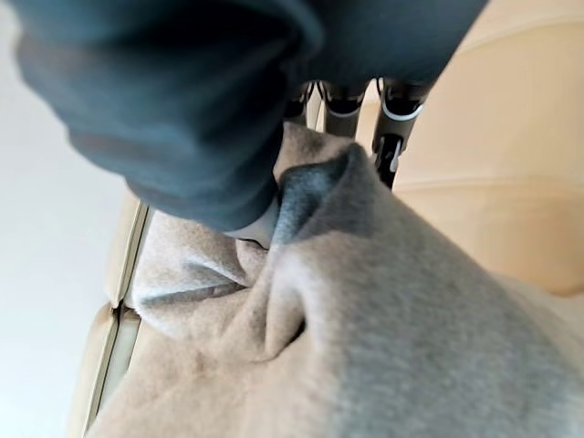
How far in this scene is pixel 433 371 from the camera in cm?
7.4

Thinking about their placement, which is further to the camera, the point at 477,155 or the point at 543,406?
the point at 477,155

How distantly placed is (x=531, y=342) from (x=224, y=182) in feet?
0.304

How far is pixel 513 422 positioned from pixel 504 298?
3.1 cm

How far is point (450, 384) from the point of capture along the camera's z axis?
0.242 ft

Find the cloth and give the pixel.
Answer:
(366,300)

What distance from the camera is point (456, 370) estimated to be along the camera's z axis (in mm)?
75

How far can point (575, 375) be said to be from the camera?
0.254 feet

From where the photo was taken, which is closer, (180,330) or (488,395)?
(488,395)

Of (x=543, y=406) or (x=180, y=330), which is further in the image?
(x=180, y=330)

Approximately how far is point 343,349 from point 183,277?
0.194 feet

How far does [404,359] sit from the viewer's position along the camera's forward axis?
74 millimetres

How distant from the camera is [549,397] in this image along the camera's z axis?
75 millimetres

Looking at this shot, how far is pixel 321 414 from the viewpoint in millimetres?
70

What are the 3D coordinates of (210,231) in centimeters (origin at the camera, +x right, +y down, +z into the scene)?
(-2.4, -0.1, 10.0)

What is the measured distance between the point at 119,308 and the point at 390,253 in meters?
0.874

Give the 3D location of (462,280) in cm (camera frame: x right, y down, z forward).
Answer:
(5.3, 1.4, 8.4)

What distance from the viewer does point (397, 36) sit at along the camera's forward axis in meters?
0.068
